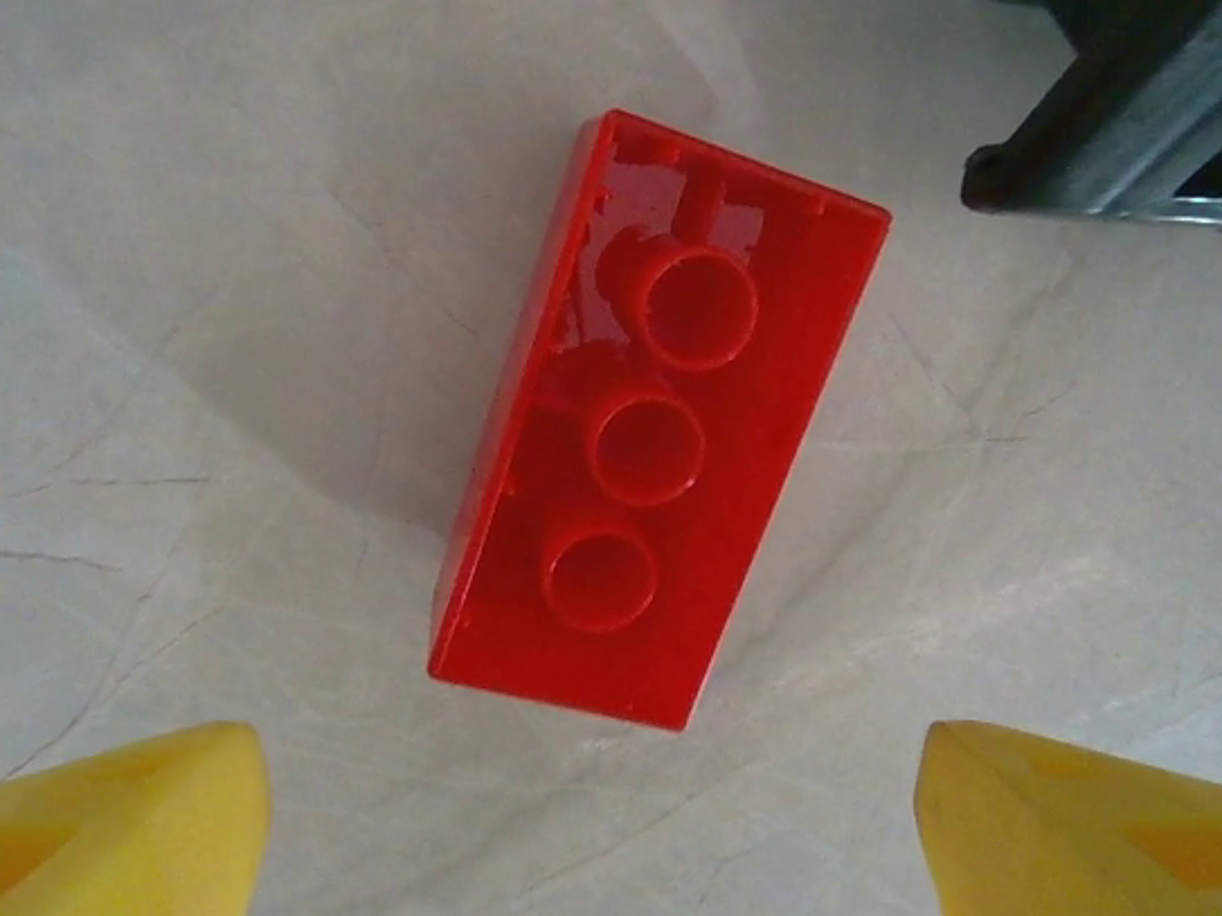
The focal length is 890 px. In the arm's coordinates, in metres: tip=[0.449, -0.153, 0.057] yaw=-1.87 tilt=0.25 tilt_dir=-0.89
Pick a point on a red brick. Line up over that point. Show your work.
Red brick: pixel (656, 421)
Going straight down, the gripper lands at: (578, 710)
Offset right in the image ≈ 0.009 m
Offset up in the image ≈ 0.034 m
Image right, in the arm's axes = (cos(yaw), sin(yaw)) = (cos(-1.87), sin(-1.87)) = (-0.295, -0.956)
Image up, in the arm's axes = (-sin(yaw), cos(yaw)) = (0.956, -0.295)
Move = offset right × image right + offset up × image up = 0.009 × (-0.295, -0.956) + 0.034 × (0.956, -0.295) = (0.030, -0.019) m
Goal = tip + move = (0.449, -0.153) + (0.030, -0.019) = (0.479, -0.172) m
Length of the move = √(0.030² + (-0.019)²) = 0.036 m
Lined up to begin with (within 0.02 m)? 0.036 ≥ 0.02, so no
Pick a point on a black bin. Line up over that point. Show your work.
Black bin: pixel (1162, 73)
Going straight down, the gripper lands at: (578, 710)
Offset right in the image ≈ 0.044 m
Offset up in the image ≈ 0.067 m
Image right, in the arm's axes = (cos(yaw), sin(yaw)) = (cos(-1.87), sin(-1.87)) = (-0.295, -0.956)
Image up, in the arm's axes = (-sin(yaw), cos(yaw)) = (0.956, -0.295)
Move = offset right × image right + offset up × image up = 0.044 × (-0.295, -0.956) + 0.067 × (0.956, -0.295) = (0.051, -0.062) m
Goal = tip + move = (0.449, -0.153) + (0.051, -0.062) = (0.500, -0.215) m
Length of the move = √(0.051² + (-0.062)²) = 0.080 m
Lined up to begin with (within 0.02 m)? 0.080 ≥ 0.02, so no
